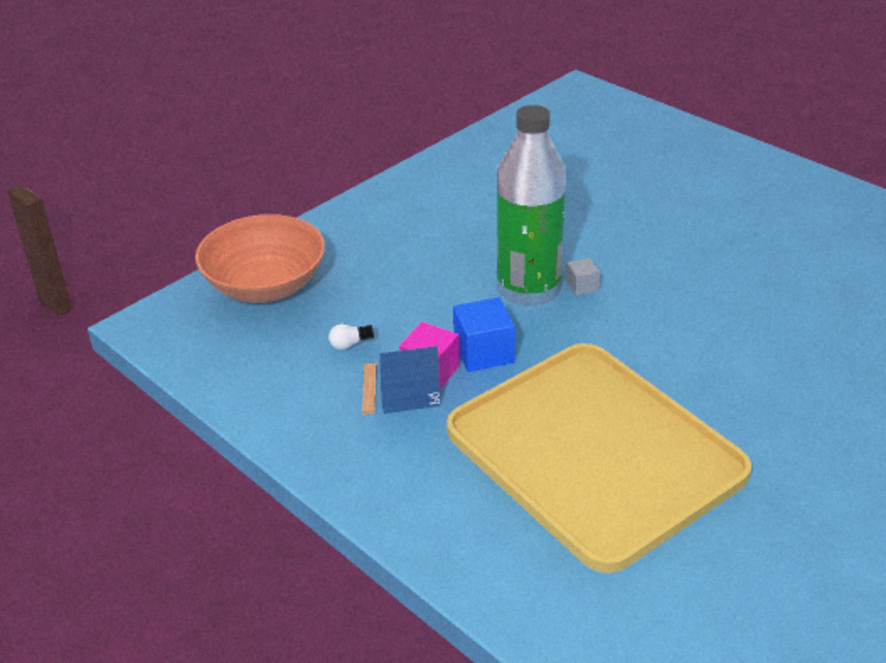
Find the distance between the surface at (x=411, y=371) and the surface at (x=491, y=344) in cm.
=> 8.8 cm
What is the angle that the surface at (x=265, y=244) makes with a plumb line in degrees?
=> 41°
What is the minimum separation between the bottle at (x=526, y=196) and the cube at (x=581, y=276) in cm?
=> 0.6 cm
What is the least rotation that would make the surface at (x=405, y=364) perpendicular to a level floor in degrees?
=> 0°
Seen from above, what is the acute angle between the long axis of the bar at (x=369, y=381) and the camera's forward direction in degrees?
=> 1°
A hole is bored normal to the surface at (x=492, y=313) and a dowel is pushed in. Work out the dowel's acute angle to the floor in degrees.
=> 90°
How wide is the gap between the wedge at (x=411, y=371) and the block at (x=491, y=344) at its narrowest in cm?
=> 3.9 cm
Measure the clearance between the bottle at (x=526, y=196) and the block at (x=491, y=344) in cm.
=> 4.7 cm
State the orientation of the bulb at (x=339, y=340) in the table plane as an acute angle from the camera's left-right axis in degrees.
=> 14°
